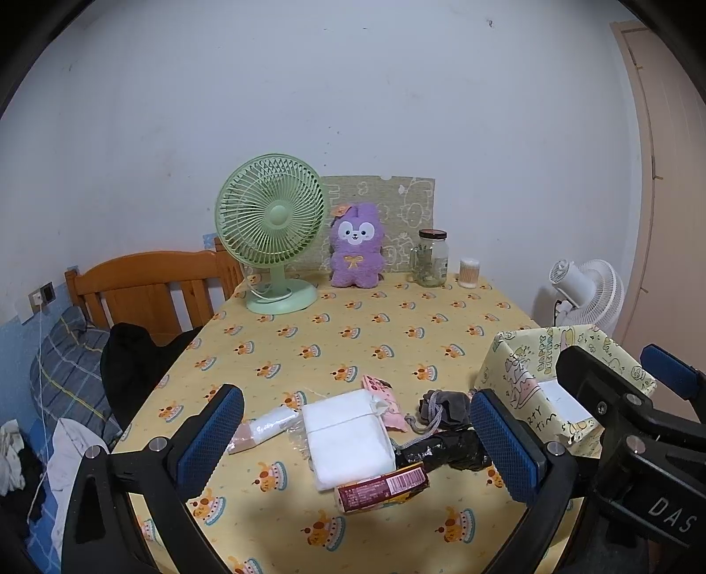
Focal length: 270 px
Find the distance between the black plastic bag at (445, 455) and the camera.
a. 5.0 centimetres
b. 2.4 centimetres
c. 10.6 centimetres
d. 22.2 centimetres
d.

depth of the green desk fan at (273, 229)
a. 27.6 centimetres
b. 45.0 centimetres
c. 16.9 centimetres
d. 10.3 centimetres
b.

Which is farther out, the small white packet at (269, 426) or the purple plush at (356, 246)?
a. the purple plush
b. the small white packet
a.

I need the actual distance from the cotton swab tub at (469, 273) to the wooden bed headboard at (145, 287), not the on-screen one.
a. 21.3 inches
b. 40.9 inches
b.

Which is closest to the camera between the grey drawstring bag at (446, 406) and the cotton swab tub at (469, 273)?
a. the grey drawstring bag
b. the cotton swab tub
a.

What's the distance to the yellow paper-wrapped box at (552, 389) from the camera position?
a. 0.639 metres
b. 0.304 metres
b.

